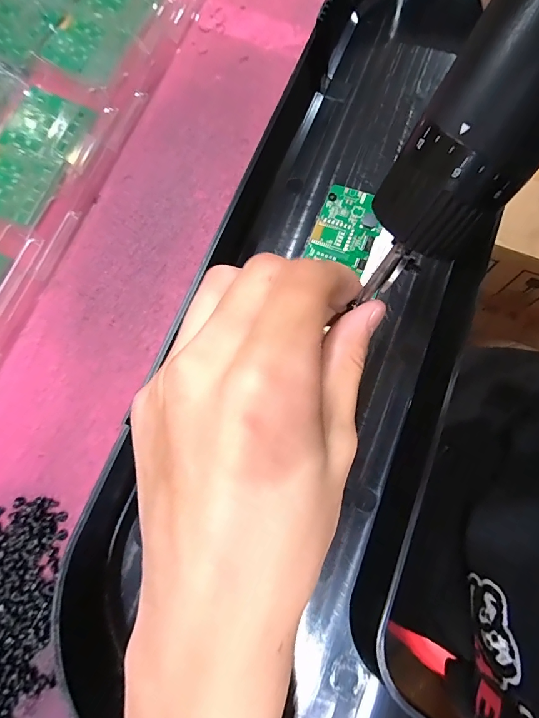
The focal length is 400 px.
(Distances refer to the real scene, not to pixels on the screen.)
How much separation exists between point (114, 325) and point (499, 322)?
648 mm

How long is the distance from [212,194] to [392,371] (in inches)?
6.34

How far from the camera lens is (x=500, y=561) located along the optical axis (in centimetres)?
26.2

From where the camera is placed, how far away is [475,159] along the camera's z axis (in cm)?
9.5

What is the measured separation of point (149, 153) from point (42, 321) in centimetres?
13.1

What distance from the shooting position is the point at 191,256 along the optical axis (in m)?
0.25

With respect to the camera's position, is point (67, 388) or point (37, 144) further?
point (37, 144)

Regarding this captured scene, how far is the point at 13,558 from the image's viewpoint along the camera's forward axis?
0.22m

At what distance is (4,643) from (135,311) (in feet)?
0.57

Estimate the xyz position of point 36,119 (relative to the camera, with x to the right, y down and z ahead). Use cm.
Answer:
(-15.6, -16.2, 26.6)

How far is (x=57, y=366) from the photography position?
243mm

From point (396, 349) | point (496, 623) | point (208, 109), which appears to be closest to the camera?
point (396, 349)

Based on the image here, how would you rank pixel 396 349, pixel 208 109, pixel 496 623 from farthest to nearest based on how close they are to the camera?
pixel 208 109
pixel 496 623
pixel 396 349

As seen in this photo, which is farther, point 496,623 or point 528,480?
point 528,480

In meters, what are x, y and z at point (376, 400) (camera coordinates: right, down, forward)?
(0.059, 0.022, 0.221)

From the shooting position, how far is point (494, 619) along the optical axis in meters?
0.24

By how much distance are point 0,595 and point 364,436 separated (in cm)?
19.9

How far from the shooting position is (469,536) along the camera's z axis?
0.29 meters

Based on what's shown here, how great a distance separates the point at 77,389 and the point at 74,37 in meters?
0.26

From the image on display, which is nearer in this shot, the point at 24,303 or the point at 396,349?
the point at 396,349

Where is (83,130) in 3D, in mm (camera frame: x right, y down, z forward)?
(-126, -156, 267)

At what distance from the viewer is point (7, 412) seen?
0.24 metres

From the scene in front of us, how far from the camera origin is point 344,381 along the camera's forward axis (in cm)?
14.2
